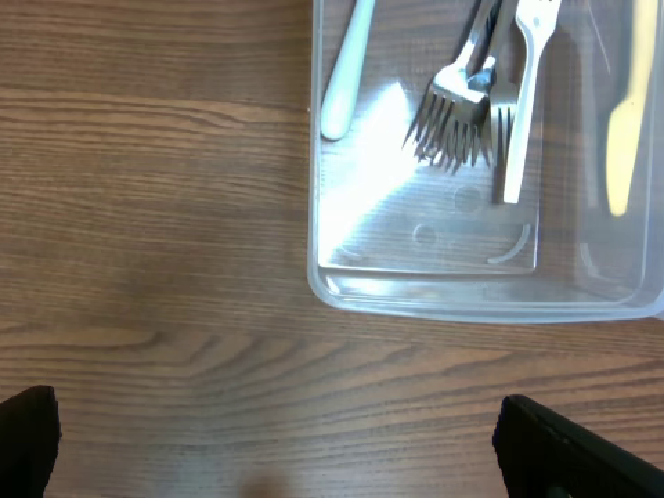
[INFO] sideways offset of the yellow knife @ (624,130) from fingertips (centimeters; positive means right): 24.1
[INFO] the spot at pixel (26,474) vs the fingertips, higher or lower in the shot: lower
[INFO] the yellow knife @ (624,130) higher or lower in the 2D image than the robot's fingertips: higher
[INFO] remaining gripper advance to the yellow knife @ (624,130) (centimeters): 24.6
